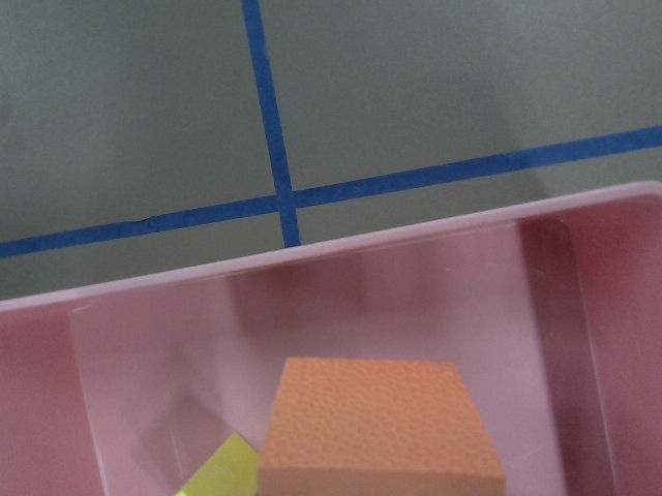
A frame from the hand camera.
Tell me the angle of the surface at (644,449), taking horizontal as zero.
88 degrees
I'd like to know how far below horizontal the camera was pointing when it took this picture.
78 degrees
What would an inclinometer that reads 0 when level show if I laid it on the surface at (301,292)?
0 degrees
